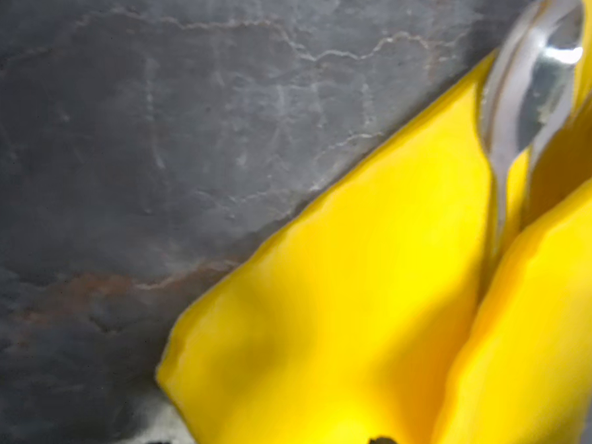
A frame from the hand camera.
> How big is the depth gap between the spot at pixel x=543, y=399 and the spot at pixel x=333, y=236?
Roughly 41 mm.
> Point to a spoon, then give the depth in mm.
x=538, y=78, 134 mm
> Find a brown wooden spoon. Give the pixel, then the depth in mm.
I can't spot any brown wooden spoon.
